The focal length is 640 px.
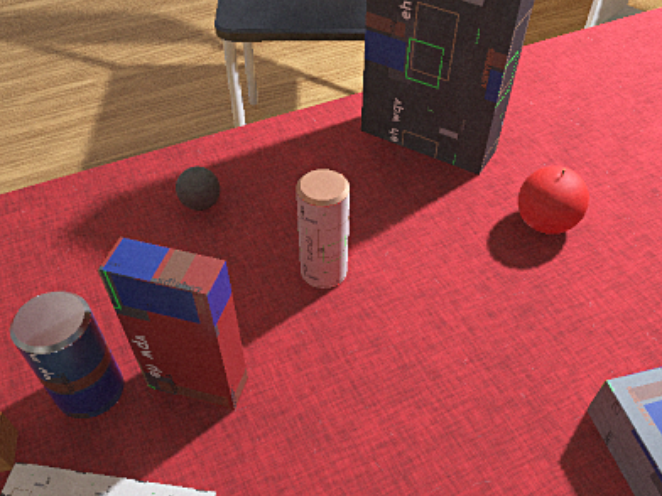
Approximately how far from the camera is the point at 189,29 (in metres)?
2.37

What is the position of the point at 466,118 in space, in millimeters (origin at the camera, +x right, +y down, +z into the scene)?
(169, -159, 813)

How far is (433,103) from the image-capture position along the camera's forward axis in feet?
2.71

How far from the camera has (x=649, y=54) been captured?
1.06 meters

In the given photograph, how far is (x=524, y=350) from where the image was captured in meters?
0.67

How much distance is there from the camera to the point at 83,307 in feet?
1.82

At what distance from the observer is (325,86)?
213.8 centimetres

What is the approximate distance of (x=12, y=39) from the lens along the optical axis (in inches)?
91.20

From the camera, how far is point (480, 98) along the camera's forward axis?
0.79 meters

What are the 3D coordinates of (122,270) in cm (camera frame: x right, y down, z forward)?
(-16.2, 1.8, 50.5)

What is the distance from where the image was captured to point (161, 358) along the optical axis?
1.917 ft

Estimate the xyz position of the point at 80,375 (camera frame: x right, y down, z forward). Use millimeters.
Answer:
(-220, 112, 562)
